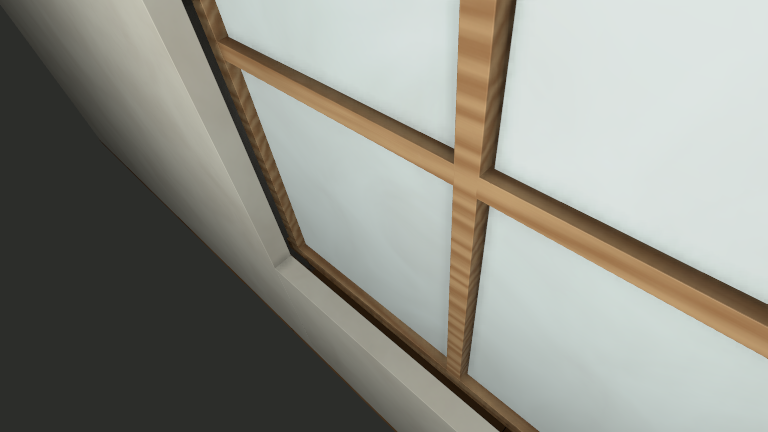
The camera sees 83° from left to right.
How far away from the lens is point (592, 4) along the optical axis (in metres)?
0.439

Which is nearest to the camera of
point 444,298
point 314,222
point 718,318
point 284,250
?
point 718,318

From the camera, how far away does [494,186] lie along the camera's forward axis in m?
0.673

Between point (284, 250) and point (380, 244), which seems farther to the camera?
point (284, 250)

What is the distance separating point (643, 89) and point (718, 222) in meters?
0.173

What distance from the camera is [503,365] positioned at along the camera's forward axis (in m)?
1.100

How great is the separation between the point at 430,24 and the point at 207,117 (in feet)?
2.517

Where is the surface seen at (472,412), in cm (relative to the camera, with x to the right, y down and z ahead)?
(25.4, 56.5, 126.1)

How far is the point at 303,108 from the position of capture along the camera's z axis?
3.351 ft

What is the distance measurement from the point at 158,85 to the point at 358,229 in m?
0.697

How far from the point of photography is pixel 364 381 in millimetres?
1769

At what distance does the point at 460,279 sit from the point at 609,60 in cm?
56.2

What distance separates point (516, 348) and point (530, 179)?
50.6 cm

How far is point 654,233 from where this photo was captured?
0.551 metres

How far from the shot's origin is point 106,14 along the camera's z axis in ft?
3.857

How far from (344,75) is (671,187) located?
56.4 cm

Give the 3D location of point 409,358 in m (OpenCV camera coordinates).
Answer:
(0.080, 0.449, 1.383)

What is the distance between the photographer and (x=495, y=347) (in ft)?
3.510

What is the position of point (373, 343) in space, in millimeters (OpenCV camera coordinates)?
(-34, 415, 1427)

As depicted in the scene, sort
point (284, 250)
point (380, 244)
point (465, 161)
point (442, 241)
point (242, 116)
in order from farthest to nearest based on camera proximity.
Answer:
point (284, 250) → point (242, 116) → point (380, 244) → point (442, 241) → point (465, 161)

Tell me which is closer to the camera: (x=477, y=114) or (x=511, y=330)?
(x=477, y=114)

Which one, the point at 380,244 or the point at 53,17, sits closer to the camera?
the point at 380,244

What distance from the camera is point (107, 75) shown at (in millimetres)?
1687
